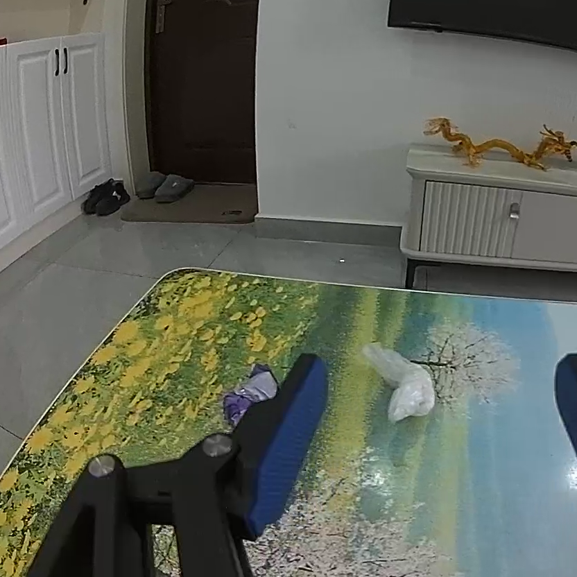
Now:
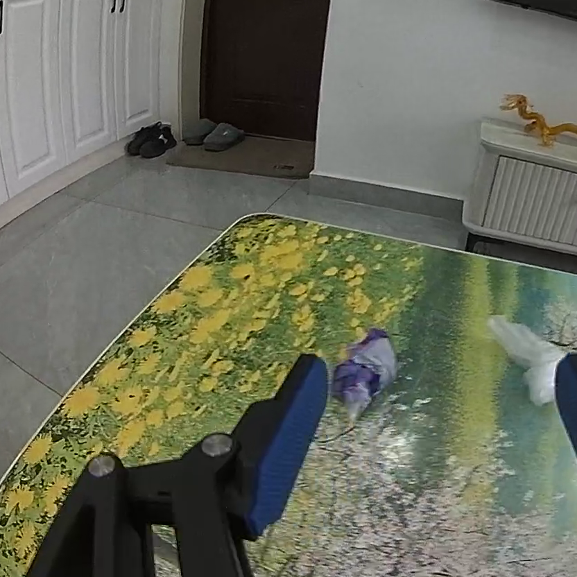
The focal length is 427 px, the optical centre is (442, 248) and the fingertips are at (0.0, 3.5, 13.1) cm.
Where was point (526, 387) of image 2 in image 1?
[387, 406]
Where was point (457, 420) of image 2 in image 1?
[330, 439]
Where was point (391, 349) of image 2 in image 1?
[273, 381]
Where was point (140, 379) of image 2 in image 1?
[82, 419]
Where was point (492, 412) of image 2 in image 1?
[362, 431]
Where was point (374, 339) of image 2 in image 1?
[258, 373]
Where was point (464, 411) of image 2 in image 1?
[336, 431]
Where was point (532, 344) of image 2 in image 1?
[399, 366]
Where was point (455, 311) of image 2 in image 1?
[341, 342]
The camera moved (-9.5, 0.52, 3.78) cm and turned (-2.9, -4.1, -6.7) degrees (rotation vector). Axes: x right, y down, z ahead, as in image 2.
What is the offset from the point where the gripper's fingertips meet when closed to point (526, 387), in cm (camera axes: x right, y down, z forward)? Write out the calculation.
In image 1: (387, 406)
Lens distortion: small
Without the rotation = (387, 406) rotated by (2.9, 4.1, 6.7) degrees = (402, 375)
Disparity in x = 402 - 526 = -124 px
Pixels from centre = 402 - 442 = -40 px
Depth = (focal length * move right - pixels from centre * move ahead) / disparity = (427 * (-9.5) - (-40) * 3.78) / (-124) = (-4056.5 - (-151.2)) / (-124) = -3905.3 / (-124) = 31.5 cm
Right of the camera ≈ 6.6 cm
Down from the camera ≈ 10.8 cm
From the fingertips = (right, down, depth) - fingertips = (6.6, 10.8, 31.5) - (0.0, 3.5, 13.1) = (6.6, 7.3, 18.4) cm
If I closed now, would that point be between the fingertips? no
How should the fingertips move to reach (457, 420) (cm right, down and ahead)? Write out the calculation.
In image 1: (330, 439)
Lens distortion: too large to triangulate
Depth by eye ≈ 28.7 cm
Right of the camera ≈ 1.1 cm
Down from the camera ≈ 12.3 cm
From the fingertips = (right, down, depth) - fingertips = (1.1, 12.3, 28.7) - (0.0, 3.5, 13.1) = (1.1, 8.8, 15.6) cm
If I closed now, would that point be between the fingertips? no
